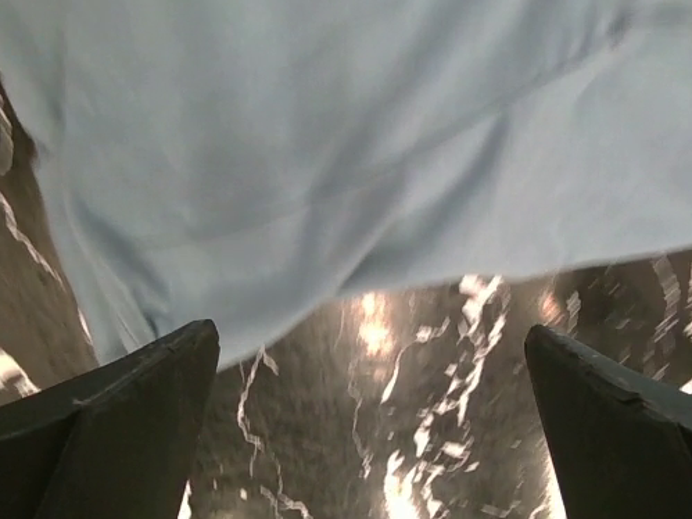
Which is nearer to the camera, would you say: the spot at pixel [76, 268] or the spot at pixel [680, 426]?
The spot at pixel [680, 426].

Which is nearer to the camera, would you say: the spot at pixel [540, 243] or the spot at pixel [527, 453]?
The spot at pixel [540, 243].

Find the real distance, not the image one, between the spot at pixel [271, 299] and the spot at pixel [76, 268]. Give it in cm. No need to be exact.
8 centimeters.

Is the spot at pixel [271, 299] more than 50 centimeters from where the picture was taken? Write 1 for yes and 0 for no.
0

